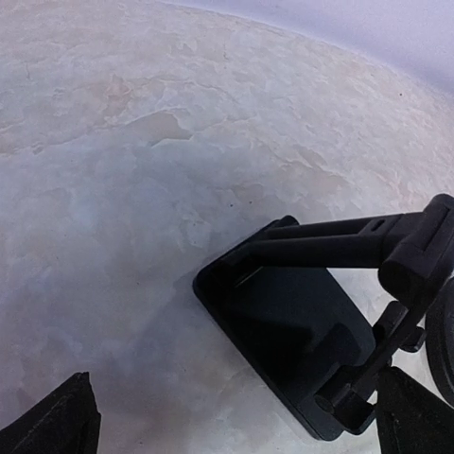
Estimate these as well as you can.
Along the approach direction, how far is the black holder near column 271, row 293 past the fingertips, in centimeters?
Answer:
8.0 cm.
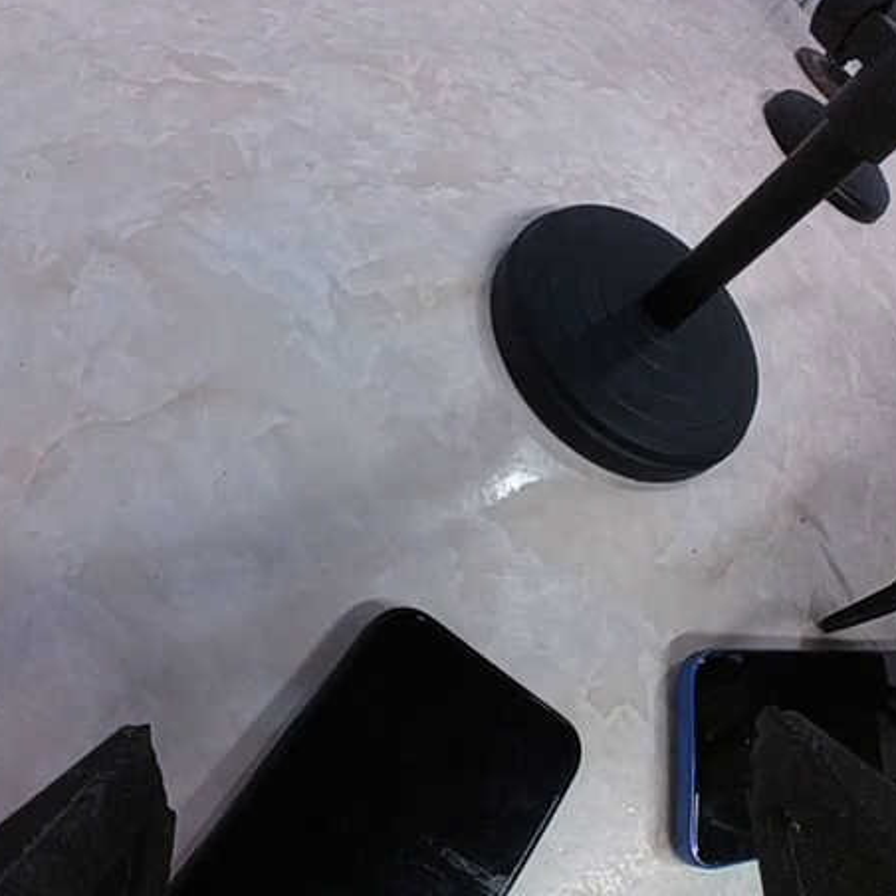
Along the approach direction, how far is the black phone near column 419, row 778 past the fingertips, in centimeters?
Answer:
4.1 cm.
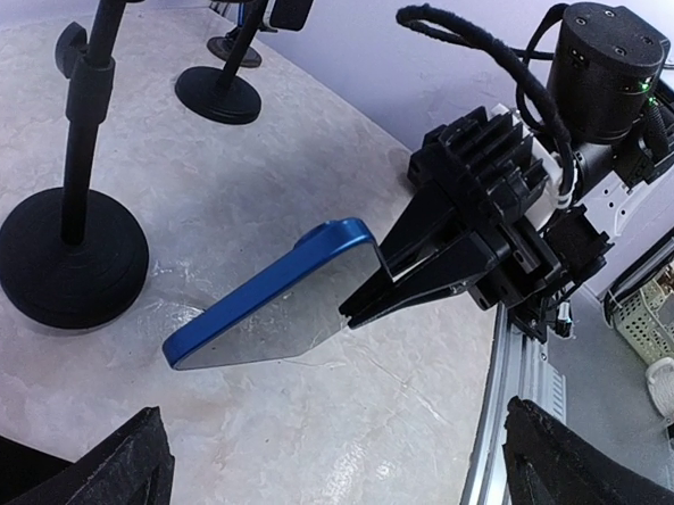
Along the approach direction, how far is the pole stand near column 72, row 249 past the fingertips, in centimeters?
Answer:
13.3 cm.
